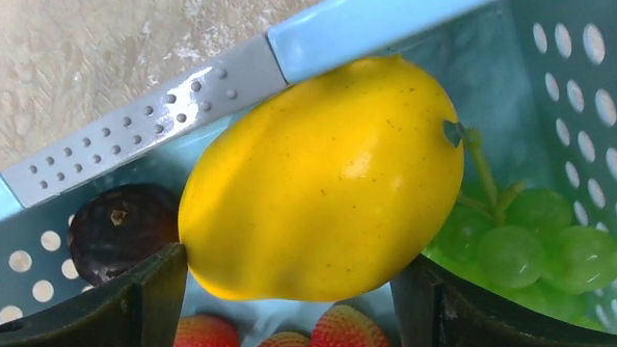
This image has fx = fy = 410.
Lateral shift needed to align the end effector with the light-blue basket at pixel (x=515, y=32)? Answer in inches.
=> 3.0 in right
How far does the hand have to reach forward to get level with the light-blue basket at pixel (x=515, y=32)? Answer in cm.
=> Approximately 5.0 cm
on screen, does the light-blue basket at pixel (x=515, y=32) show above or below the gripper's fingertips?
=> Above
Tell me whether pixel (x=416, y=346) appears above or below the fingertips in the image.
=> Below
